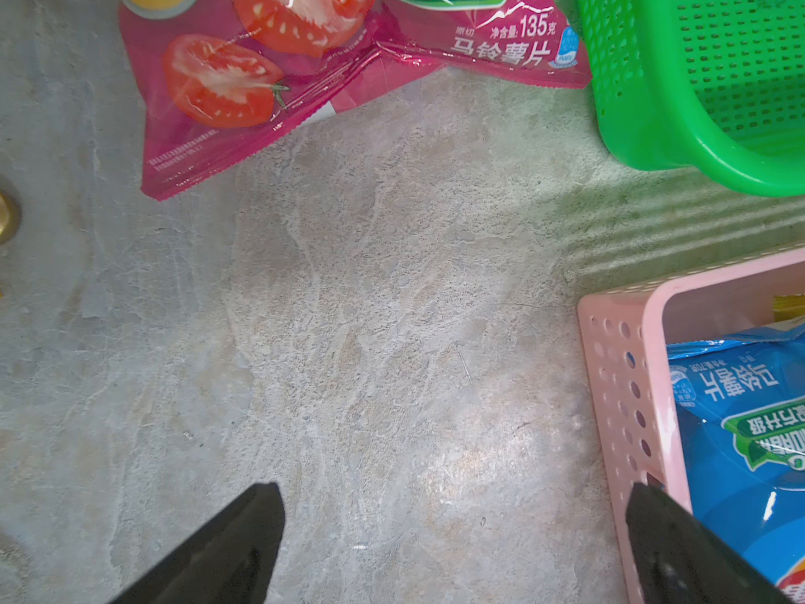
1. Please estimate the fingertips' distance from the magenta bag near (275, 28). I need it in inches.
6.1in
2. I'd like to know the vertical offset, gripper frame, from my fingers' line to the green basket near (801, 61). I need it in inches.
up by 3.9in
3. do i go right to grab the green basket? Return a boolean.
true
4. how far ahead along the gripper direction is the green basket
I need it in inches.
10.0in
